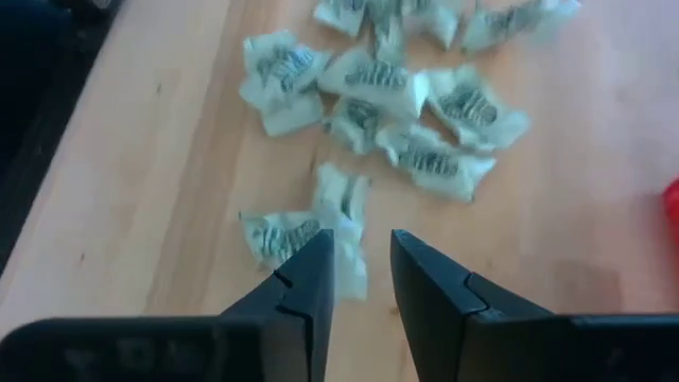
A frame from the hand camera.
distance from camera to the packet near (489, 125) = 6.5 inches.
longest side of the packet near (489, 125) = 2.1 inches.
